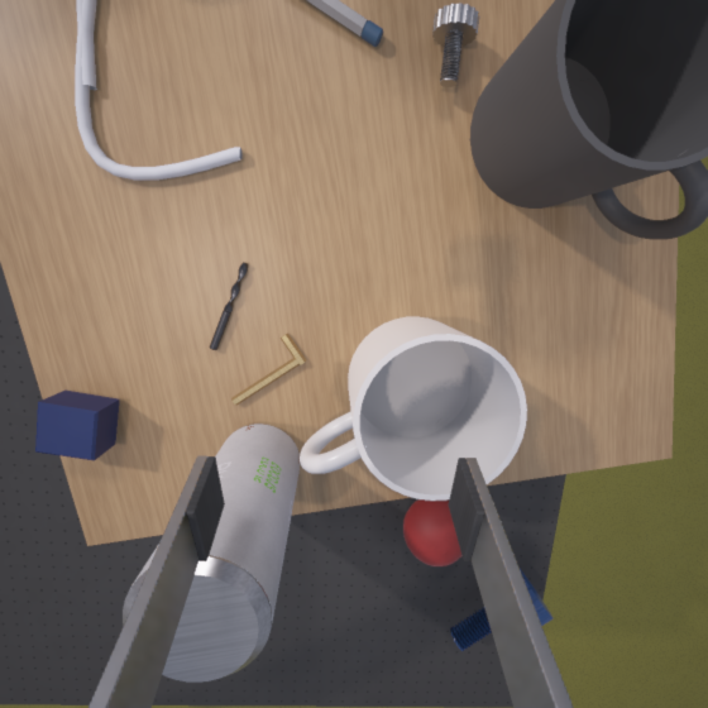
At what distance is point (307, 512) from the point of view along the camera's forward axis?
0.283 m

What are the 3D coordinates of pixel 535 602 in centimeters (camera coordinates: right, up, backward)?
(11.9, -16.3, -26.5)

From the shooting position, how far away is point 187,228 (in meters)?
0.242

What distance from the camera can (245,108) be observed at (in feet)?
0.757

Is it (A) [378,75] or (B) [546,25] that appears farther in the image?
(A) [378,75]

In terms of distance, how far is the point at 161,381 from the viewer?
0.259 m

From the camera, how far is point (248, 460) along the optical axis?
0.212m

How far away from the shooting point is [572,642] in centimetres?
142.1

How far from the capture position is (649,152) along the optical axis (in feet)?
0.655

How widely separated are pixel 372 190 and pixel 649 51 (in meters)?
0.150

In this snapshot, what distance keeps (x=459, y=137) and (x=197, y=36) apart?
0.515 feet

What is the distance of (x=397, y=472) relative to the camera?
0.216 meters

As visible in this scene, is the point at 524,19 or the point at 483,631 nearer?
the point at 524,19

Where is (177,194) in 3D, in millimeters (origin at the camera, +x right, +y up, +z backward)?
(-104, 94, -238)

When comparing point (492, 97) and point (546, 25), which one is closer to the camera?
point (546, 25)

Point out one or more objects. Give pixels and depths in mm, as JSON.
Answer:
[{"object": "mug", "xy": [424, 408], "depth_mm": 267}, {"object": "bolt", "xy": [454, 34], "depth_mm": 214}, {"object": "block", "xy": [76, 425], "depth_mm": 235}, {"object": "can", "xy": [237, 559], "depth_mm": 145}, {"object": "ball", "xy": [431, 532], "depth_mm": 247}, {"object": "hex key", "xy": [273, 374], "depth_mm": 257}]

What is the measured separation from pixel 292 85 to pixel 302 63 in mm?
13

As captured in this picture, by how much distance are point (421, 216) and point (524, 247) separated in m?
0.068
